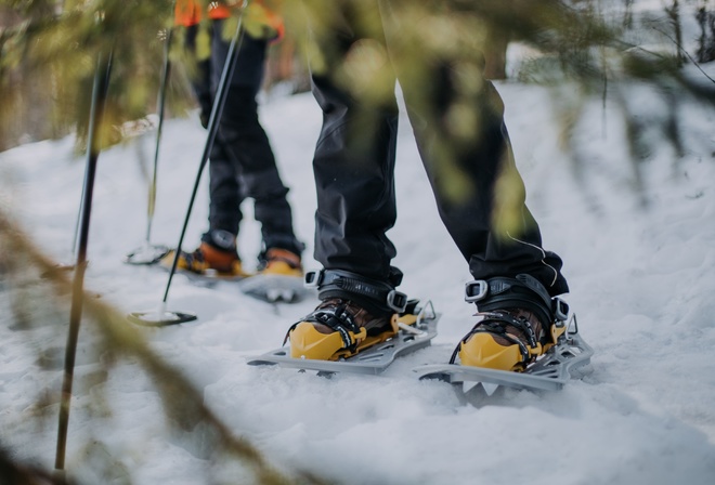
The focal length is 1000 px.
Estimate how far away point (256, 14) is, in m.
1.655
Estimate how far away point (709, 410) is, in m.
1.835
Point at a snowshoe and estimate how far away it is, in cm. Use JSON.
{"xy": [352, 338], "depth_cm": 210.7}
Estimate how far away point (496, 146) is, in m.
1.963
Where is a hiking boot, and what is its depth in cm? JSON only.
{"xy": [339, 330], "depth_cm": 208.6}
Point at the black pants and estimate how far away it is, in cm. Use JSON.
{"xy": [242, 146], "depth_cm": 317.1}
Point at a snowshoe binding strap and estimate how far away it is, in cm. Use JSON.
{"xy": [358, 289], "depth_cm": 217.7}
